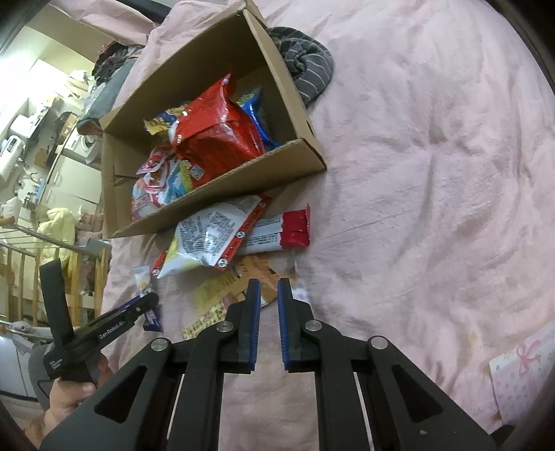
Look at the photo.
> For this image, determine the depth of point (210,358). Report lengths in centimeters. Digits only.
6.0
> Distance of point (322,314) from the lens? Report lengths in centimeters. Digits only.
16.2
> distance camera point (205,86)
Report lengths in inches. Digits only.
9.5
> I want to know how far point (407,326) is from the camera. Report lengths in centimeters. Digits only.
12.3
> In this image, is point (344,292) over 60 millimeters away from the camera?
Yep.
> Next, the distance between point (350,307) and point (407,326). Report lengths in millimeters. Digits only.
50
